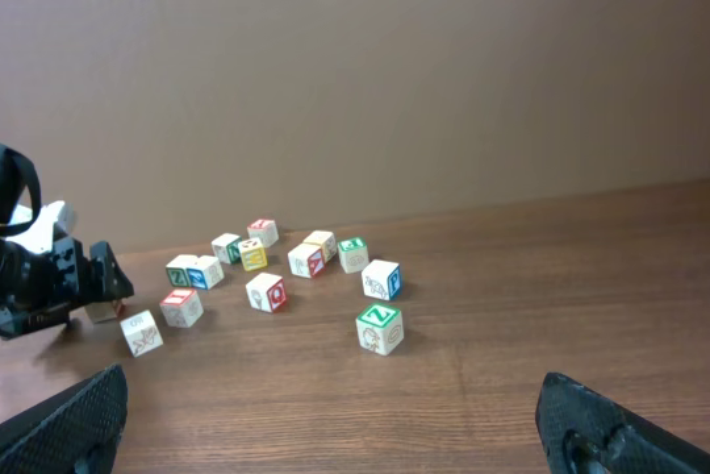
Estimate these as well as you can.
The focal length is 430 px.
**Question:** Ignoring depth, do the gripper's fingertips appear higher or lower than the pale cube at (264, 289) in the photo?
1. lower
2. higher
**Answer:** 1

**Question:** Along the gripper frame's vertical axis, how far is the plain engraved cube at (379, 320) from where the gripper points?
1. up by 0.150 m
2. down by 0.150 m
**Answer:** 2

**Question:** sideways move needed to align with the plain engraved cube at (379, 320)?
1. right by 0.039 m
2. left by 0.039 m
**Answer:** 1

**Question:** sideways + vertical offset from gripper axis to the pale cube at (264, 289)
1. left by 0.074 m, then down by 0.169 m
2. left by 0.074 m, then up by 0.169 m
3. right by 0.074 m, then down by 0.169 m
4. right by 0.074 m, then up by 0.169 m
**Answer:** 1

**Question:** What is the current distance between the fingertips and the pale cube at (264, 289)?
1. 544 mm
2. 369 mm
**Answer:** 2

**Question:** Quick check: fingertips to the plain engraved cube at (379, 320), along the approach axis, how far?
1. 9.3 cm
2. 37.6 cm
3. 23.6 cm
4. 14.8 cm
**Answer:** 3

